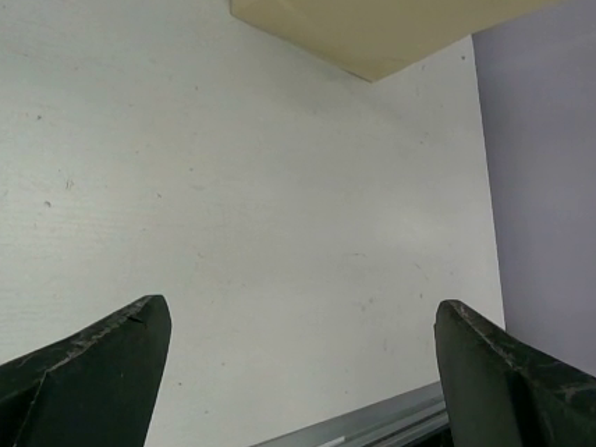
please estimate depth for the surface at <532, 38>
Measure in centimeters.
Somewhere near 84.3 centimeters.

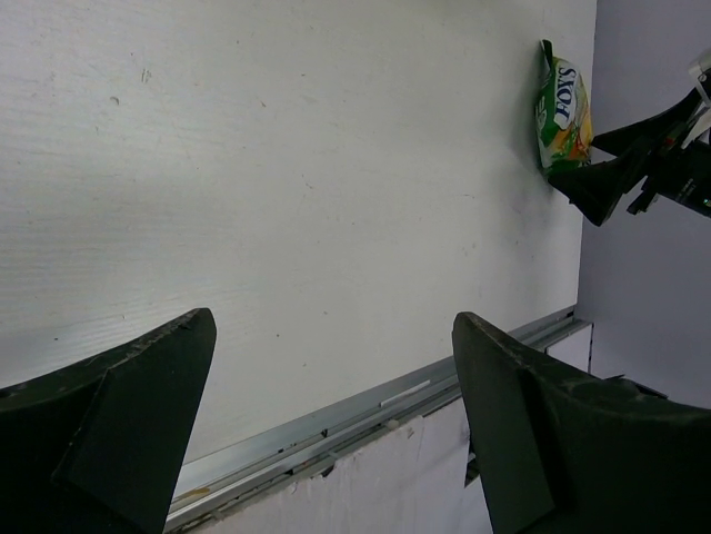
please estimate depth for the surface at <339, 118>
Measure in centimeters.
Somewhere near 29.4 centimeters.

